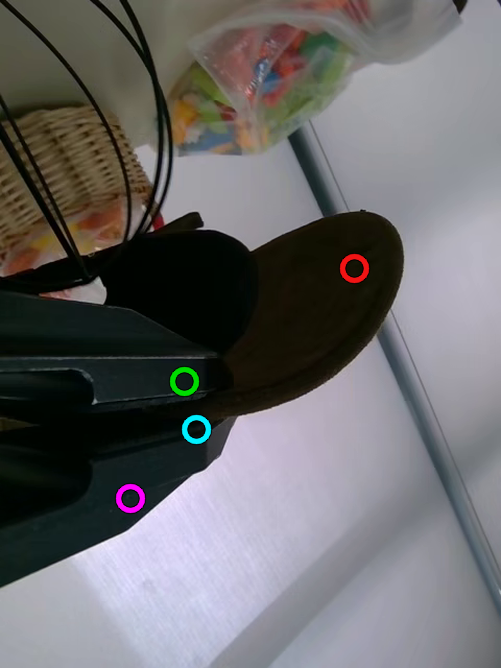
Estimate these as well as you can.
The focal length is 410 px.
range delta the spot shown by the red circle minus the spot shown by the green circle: 39 mm
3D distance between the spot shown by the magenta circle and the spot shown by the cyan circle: 16 mm
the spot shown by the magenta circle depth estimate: 64 mm
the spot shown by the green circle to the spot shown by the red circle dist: 61 mm
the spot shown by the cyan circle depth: 74 mm
